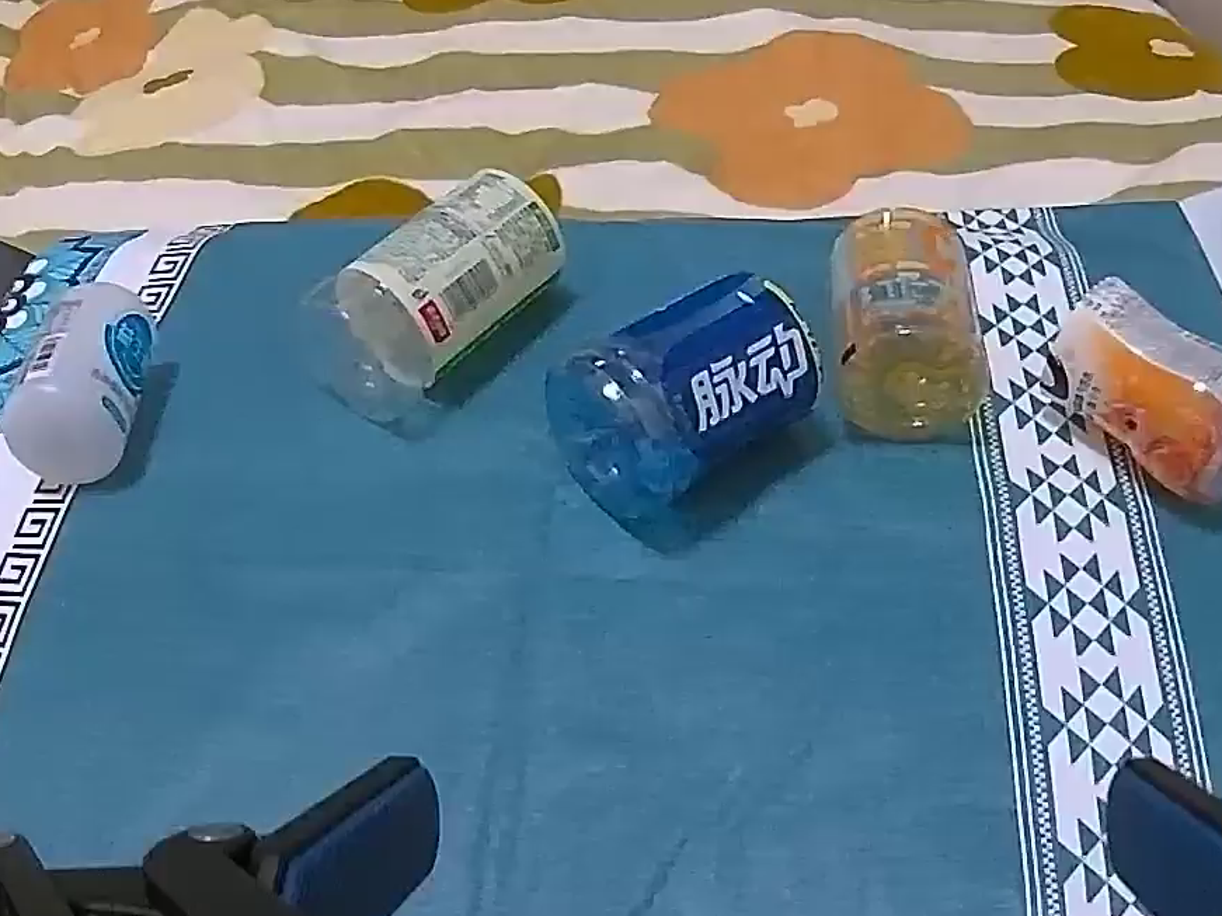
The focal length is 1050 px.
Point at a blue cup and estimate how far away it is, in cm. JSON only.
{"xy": [690, 410], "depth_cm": 35.0}
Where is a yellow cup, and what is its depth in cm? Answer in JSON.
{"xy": [908, 326], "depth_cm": 37.5}
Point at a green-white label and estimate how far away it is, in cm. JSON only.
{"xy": [449, 293], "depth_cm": 39.2}
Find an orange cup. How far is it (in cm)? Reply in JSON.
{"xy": [1165, 389], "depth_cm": 36.7}
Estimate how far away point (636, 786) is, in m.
0.325
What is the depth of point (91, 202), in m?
0.819
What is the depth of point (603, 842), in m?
0.313
